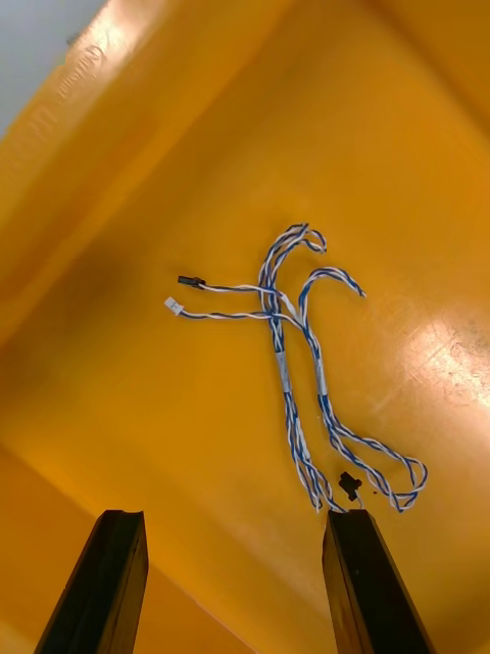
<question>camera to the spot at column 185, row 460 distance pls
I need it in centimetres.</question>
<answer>Roughly 20.6 cm</answer>
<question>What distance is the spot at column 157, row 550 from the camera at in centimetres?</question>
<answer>Roughly 21.6 cm</answer>
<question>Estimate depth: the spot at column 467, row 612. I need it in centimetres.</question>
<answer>Roughly 21.7 cm</answer>
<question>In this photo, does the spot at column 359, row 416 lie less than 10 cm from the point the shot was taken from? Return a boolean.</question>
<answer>False</answer>
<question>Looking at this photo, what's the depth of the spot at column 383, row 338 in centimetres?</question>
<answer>Roughly 19.1 cm</answer>
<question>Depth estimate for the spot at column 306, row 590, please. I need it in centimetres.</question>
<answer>Roughly 21.9 cm</answer>
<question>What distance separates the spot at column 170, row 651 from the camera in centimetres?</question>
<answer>Roughly 19.3 cm</answer>
